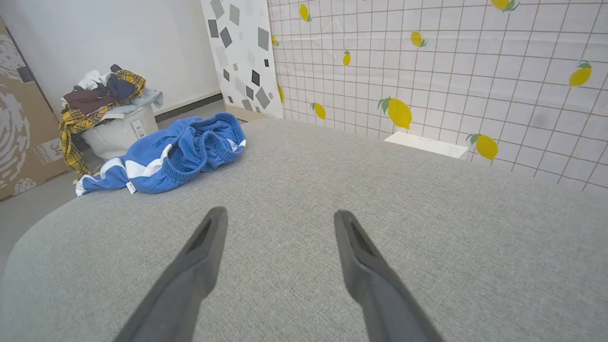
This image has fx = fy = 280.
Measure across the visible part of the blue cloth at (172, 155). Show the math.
Physical size: about 23.3 cm
Endpoints: (100, 189), (239, 125)
Apparent size = sqrt((239 - 100)^2 + (189 - 125)^2) = 153 px
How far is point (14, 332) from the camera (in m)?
0.25
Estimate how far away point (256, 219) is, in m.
0.28
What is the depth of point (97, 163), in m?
1.40
